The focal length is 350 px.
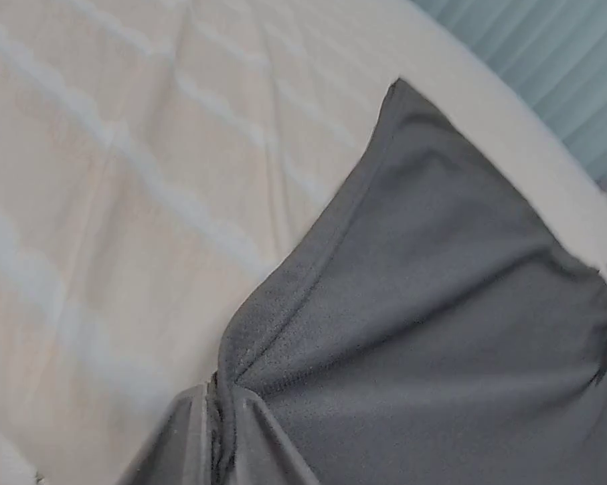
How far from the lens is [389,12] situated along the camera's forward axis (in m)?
0.702

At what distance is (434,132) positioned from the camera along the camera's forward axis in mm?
340

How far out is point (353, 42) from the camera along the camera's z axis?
1.360ft

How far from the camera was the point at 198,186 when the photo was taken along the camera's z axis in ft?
0.541

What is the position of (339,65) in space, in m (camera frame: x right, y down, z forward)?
(0.044, -0.184, 0.344)

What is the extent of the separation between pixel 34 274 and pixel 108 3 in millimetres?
227

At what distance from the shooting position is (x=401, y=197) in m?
0.251

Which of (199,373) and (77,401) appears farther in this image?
(199,373)

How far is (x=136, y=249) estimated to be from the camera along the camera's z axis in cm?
13.0

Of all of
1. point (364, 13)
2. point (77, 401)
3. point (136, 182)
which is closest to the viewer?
point (77, 401)

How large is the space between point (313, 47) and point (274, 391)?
33.3 cm

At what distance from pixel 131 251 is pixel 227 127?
10.5 cm

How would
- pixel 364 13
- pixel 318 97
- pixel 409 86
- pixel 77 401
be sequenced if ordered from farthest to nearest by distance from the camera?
pixel 364 13 → pixel 409 86 → pixel 318 97 → pixel 77 401

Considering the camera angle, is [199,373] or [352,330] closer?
[199,373]

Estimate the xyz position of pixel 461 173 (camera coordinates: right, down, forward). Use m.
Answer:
(0.152, -0.062, 0.324)

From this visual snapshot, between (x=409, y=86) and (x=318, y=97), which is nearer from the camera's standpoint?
(x=318, y=97)

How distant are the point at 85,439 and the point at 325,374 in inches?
3.89

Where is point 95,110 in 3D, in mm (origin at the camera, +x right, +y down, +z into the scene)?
(-105, -69, 149)

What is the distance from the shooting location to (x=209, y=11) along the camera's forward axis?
267mm

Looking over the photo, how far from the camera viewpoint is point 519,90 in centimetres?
141.1

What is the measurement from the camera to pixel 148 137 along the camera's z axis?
160 millimetres

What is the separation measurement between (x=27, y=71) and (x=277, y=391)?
205 mm

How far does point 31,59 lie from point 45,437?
19.3cm
